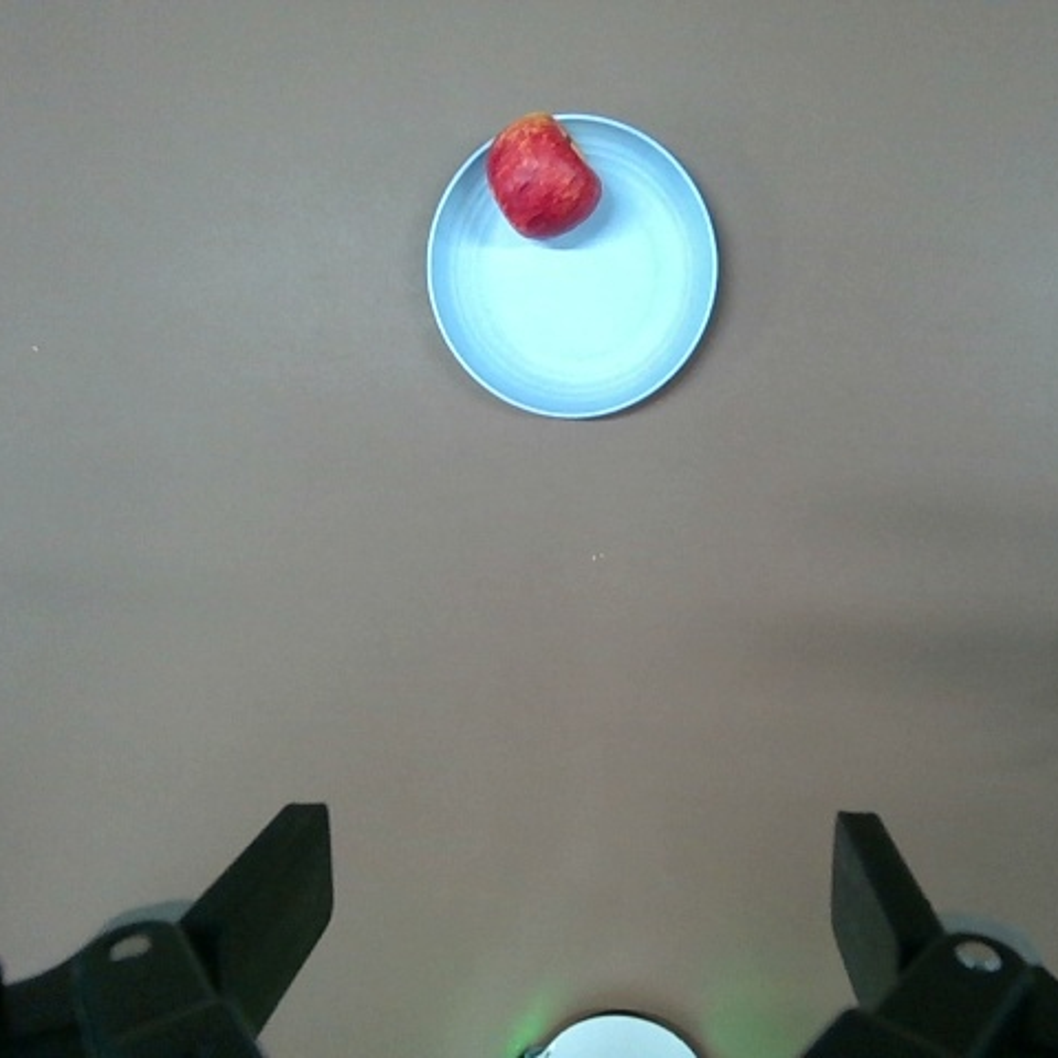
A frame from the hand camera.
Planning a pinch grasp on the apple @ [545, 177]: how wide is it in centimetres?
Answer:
6.0 centimeters.
